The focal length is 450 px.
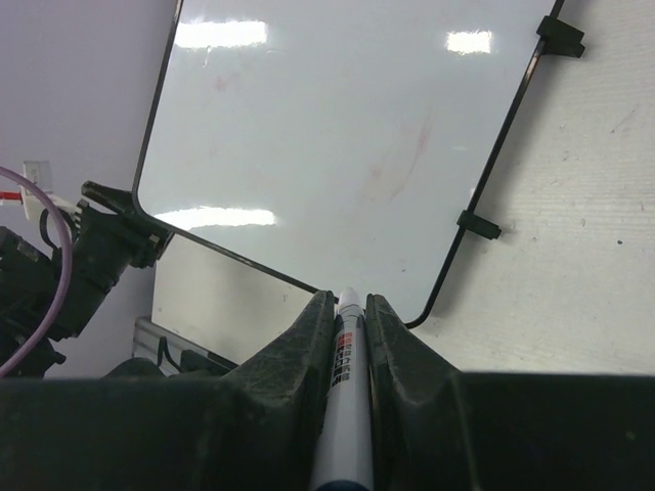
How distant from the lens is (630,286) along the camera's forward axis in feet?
0.955

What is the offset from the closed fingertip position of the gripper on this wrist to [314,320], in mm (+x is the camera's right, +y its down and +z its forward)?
(-10, 1, -37)

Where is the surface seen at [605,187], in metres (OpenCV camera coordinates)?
(0.201, -0.042, 0.306)

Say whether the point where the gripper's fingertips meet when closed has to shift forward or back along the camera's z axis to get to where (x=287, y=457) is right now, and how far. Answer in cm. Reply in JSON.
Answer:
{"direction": "back", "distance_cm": 9.2}

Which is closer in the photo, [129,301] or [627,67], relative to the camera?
[627,67]

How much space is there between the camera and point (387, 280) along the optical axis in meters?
0.380

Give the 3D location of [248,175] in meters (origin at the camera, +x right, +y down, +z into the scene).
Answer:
(-0.069, -0.062, 0.397)

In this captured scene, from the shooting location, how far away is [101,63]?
77.5 cm

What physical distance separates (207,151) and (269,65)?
93mm

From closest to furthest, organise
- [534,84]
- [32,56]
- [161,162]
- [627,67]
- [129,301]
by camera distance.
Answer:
[627,67]
[534,84]
[161,162]
[32,56]
[129,301]

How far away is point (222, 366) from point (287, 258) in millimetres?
307

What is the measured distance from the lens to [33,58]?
71.0cm

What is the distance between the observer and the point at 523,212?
348mm

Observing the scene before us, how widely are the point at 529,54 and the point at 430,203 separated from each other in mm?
132

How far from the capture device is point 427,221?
0.361 m

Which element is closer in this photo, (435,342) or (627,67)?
(627,67)

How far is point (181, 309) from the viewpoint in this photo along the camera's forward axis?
0.743m

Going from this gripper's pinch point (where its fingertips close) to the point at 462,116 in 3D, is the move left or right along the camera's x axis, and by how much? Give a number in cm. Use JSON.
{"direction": "right", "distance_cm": 9.8}

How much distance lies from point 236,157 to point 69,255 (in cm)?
19.9

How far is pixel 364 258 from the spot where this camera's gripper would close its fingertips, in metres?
0.234

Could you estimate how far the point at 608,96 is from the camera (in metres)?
0.306

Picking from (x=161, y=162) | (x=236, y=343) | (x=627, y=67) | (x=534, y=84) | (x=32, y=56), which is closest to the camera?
(x=627, y=67)

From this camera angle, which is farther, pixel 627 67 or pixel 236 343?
pixel 236 343

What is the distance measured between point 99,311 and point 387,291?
2.065 ft

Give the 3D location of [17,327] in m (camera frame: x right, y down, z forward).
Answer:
(-0.280, 0.075, 0.419)

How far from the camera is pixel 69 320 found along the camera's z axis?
1.484 feet

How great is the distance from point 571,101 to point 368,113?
156mm
